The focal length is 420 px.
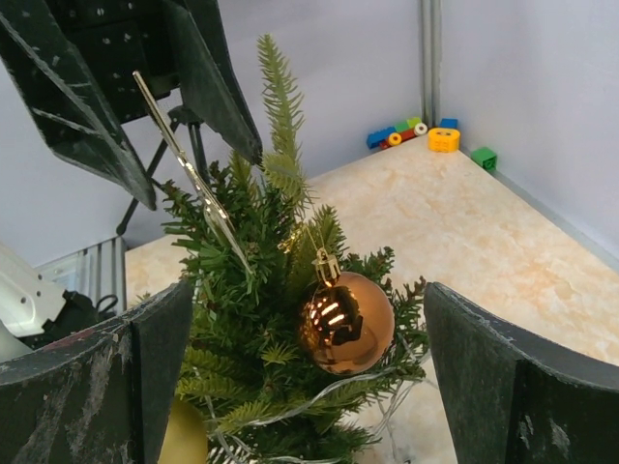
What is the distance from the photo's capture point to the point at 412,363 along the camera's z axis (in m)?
0.227

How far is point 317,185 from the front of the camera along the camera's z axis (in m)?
0.867

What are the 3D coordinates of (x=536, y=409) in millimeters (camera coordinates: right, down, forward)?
(41, 32, 74)

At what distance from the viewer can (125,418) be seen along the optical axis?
0.097 metres

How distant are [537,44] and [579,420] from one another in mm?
692

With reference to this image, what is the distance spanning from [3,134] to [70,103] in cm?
63.8

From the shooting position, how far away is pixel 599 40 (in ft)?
1.691

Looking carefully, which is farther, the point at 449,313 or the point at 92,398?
the point at 449,313

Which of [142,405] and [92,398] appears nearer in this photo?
[92,398]

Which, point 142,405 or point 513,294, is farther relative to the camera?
point 513,294

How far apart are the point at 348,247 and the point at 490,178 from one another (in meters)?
0.305

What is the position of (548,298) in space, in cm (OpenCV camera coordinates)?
(33.5, 9.2, 57.3)

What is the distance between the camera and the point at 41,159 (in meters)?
0.729

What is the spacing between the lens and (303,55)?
2.543 feet

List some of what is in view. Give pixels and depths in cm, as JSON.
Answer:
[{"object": "copper ball", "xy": [346, 324], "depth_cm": 18.0}]

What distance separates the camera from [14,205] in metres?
0.759

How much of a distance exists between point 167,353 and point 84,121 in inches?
4.58

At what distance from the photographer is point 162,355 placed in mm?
118
